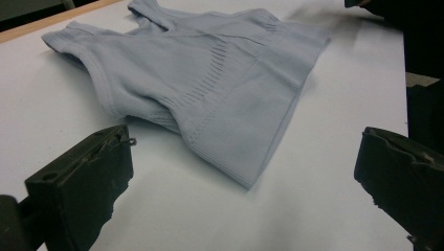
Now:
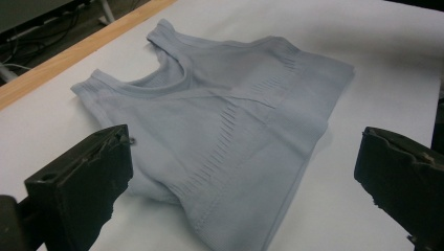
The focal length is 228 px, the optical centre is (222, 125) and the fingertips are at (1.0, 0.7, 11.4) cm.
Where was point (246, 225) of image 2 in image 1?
[244, 140]
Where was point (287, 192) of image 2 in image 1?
[282, 118]
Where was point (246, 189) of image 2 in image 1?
[242, 109]
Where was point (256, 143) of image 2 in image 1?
[248, 73]
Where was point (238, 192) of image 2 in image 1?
[234, 111]
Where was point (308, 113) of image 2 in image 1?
[296, 53]
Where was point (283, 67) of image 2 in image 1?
[265, 31]
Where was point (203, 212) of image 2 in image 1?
[198, 124]
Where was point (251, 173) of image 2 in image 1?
[246, 96]
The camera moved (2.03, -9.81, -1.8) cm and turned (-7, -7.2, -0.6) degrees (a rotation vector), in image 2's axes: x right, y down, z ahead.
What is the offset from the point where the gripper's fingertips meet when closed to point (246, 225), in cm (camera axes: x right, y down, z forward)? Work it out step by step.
Same point in image 1: (244, 140)
Lens distortion: small
Without the rotation = (244, 140) rotated by (7, 7.2, 0.6) degrees = (273, 112)
Disparity in y = 112 − 225 = -113 px
Pixels from centre = 112 − 125 = -13 px
Depth = (focal length × move down − pixels from centre × move ahead) / disparity = (228 × (-9.81) − (-13) × (-1.8)) / (-113) = (-2236.68 − 23.4) / (-113) = -2260.08 / (-113) = 20.0 cm
Right of the camera = (x − centre x) × depth / focal length = (246 − 222) × 20.0 / 228 = 2.1 cm
Down from the camera = (y − centre y) × depth / focal length = (225 − 125) × 20.0 / 228 = 8.8 cm
Offset = (right, down, depth) − fingertips = (2.1, 8.8, 20.0) − (1.0, 0.7, 11.4) = (1.1, 8.1, 8.6) cm
Would closing now pinch that exact spot? no
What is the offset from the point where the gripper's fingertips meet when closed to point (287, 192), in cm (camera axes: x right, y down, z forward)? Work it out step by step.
Same point in image 1: (282, 118)
Lens distortion: small
Without the rotation = (282, 118) rotated by (7, 7.2, 0.6) degrees = (315, 90)
Disparity in y = 90 − 192 = -102 px
Pixels from centre = 90 − 125 = -35 px
Depth = (focal length × move down − pixels from centre × move ahead) / disparity = (228 × (-9.81) − (-35) × (-1.8)) / (-102) = (-2236.68 − 63) / (-102) = -2299.68 / (-102) = 22.5 cm
Right of the camera = (x − centre x) × depth / focal length = (287 − 222) × 22.5 / 228 = 6.4 cm
Down from the camera = (y − centre y) × depth / focal length = (192 − 125) × 22.5 / 228 = 6.6 cm
Offset = (right, down, depth) − fingertips = (6.4, 6.6, 22.5) − (1.0, 0.7, 11.4) = (5.4, 5.9, 11.1) cm
Would closing now pinch that exact spot? no
